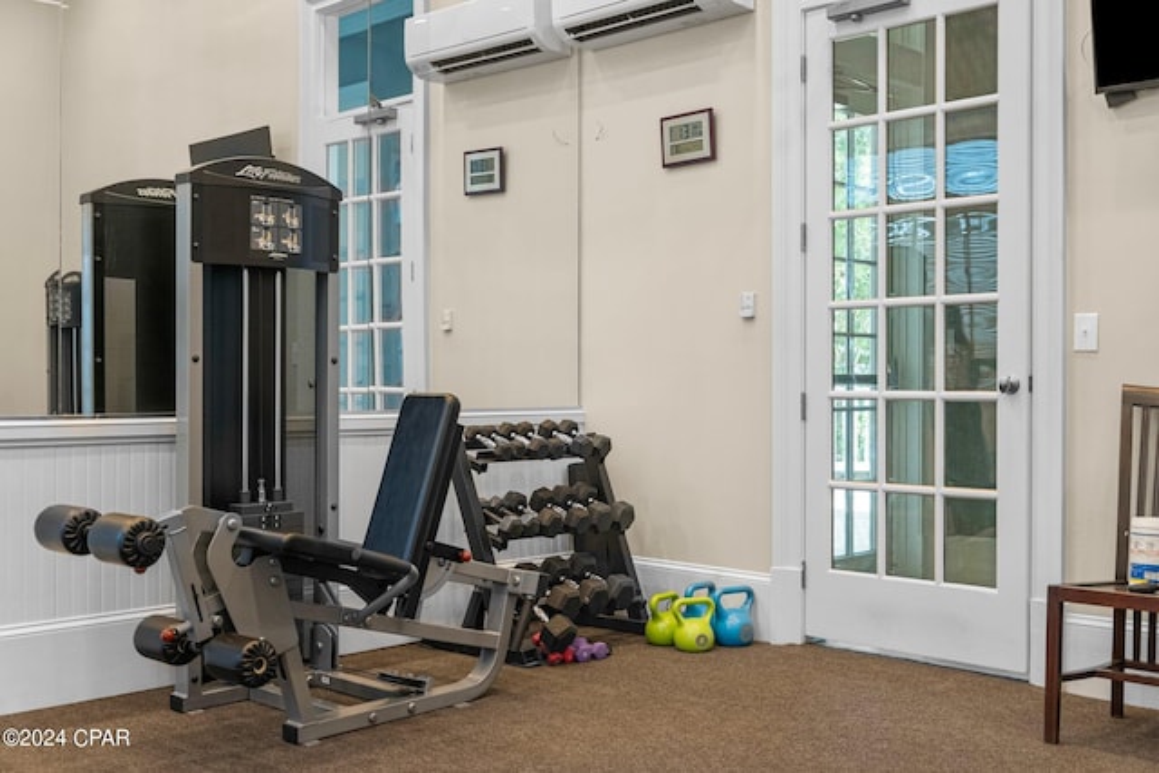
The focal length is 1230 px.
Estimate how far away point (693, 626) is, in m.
4.707
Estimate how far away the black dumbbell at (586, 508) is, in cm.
497.3
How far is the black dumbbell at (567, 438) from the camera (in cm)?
516.6
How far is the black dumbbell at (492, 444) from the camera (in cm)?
486.3
